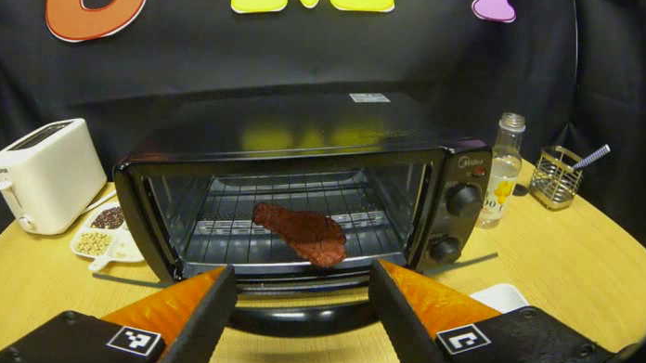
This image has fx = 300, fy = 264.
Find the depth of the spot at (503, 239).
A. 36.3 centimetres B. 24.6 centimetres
A
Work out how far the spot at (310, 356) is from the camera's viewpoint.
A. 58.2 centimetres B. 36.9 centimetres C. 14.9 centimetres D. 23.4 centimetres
D
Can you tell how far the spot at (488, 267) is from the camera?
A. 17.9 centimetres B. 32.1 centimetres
B
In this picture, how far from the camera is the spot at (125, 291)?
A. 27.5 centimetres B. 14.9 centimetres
A
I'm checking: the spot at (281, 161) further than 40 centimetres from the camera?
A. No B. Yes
A
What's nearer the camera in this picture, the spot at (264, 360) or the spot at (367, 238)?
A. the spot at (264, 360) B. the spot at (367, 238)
A
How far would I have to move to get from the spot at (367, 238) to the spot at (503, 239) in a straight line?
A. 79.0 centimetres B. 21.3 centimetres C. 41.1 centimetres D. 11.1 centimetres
B
